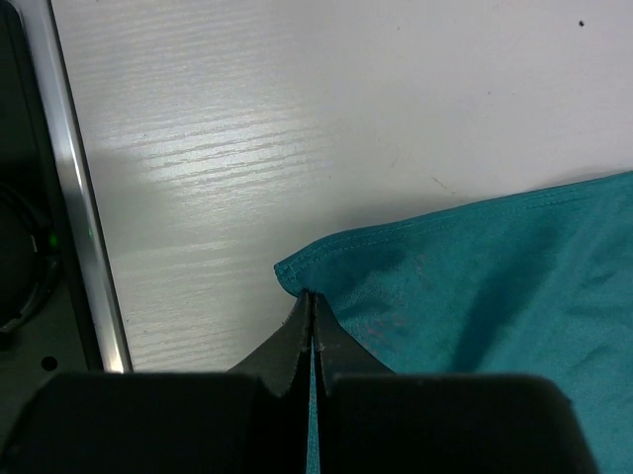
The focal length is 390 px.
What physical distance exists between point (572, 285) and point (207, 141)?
0.187 metres

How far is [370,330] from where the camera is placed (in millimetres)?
185

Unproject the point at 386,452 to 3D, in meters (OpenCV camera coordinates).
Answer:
(0.007, 0.020, 0.035)

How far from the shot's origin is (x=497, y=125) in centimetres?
17.8

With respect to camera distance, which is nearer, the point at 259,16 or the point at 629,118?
the point at 259,16

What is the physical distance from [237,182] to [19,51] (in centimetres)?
9.6

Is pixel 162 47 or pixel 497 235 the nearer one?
pixel 162 47

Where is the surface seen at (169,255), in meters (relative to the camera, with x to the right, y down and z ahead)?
(-0.064, 0.008, 0.171)

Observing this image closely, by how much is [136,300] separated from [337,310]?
91 millimetres

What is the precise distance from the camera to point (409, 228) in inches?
7.06

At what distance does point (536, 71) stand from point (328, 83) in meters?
0.097

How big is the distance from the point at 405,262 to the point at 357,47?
0.098 metres

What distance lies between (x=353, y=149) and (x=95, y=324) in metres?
0.137

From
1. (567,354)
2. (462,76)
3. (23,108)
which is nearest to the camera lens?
(23,108)

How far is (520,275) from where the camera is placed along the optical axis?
188 millimetres

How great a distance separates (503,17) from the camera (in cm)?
17.2

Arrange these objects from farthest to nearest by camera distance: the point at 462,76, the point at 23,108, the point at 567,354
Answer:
the point at 567,354 → the point at 462,76 → the point at 23,108

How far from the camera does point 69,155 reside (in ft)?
0.520

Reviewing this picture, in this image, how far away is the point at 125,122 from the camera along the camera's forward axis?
16.2 centimetres

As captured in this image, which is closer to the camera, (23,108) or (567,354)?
(23,108)

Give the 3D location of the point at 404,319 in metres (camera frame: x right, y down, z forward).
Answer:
(0.043, 0.039, 0.187)

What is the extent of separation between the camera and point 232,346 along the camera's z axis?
177 millimetres

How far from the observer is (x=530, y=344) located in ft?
0.635
